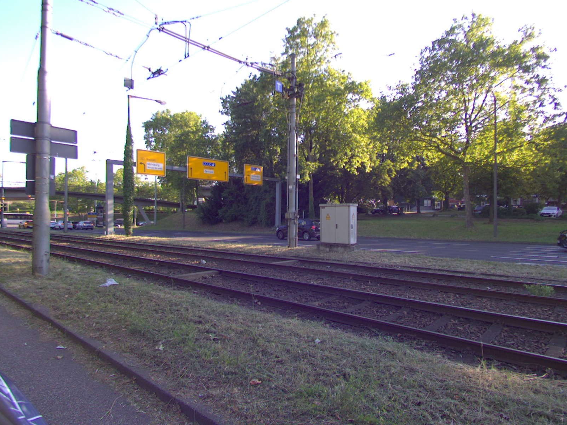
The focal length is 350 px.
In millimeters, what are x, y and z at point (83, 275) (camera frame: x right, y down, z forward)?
(-4777, 1463, 8470)

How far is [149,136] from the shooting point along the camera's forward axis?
6494 cm

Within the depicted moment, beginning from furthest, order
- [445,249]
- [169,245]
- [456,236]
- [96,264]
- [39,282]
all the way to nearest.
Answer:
[456,236] > [169,245] > [445,249] > [96,264] > [39,282]

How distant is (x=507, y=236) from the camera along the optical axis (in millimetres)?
25174

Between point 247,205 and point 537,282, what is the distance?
4234cm

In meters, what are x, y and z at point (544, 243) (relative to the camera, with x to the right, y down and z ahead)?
(16.05, 1.87, 21.58)

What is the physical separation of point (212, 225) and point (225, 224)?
2.45 metres

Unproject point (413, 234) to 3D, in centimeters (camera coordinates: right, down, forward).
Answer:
(1083, 183, 2928)

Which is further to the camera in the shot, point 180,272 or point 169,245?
point 169,245

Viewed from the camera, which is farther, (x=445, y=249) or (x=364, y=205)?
(x=364, y=205)

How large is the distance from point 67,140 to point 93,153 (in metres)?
15.7

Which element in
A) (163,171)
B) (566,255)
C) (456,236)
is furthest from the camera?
(163,171)

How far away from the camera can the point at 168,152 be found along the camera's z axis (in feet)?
181

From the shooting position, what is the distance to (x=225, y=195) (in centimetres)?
4879

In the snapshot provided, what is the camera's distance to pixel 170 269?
10.7 metres

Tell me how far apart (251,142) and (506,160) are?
28.9 m

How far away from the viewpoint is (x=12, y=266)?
958 cm

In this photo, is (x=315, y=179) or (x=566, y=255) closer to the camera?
(x=566, y=255)

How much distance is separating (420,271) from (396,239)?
1887 cm

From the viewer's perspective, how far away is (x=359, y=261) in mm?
11374

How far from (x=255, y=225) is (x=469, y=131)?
2653 cm

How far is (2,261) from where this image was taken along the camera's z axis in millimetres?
10862

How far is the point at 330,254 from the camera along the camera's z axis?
41.7ft
